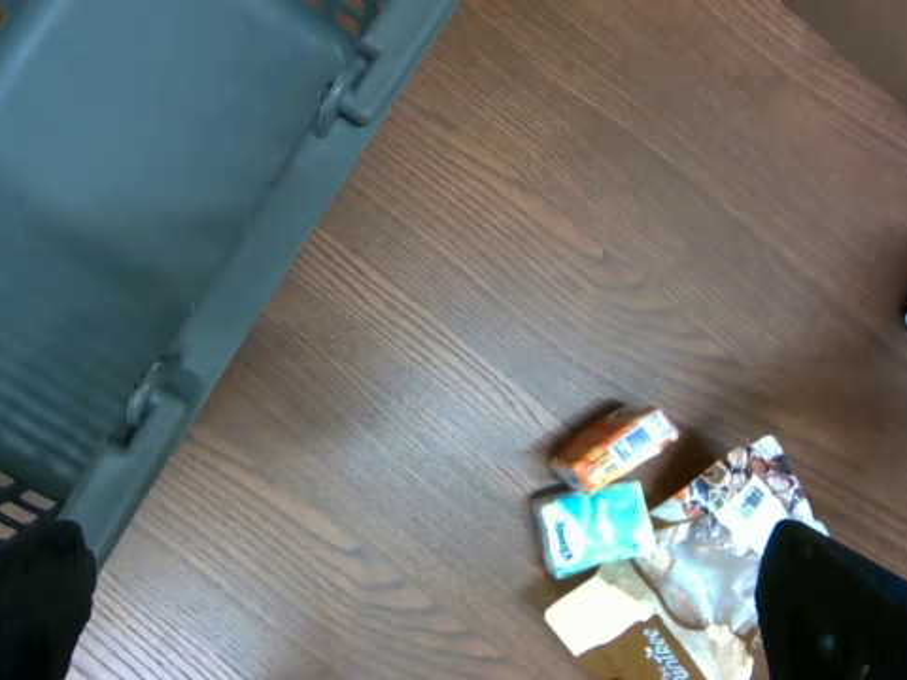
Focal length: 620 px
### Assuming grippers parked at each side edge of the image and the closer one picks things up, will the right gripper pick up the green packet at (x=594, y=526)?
Yes

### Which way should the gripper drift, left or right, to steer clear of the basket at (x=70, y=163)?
Right

